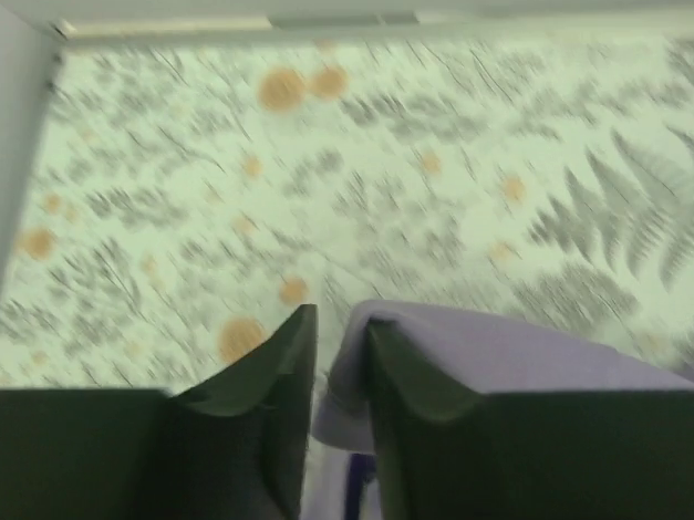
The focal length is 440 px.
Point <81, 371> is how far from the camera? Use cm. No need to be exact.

That's 35 cm.

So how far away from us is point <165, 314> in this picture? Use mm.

It's about 340 mm away.

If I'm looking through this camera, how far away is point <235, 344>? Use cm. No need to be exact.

Depth: 32 cm.

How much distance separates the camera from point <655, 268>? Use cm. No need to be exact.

The depth is 26 cm.

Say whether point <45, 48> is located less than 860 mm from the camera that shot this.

yes

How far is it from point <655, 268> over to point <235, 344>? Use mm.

Just about 281 mm.

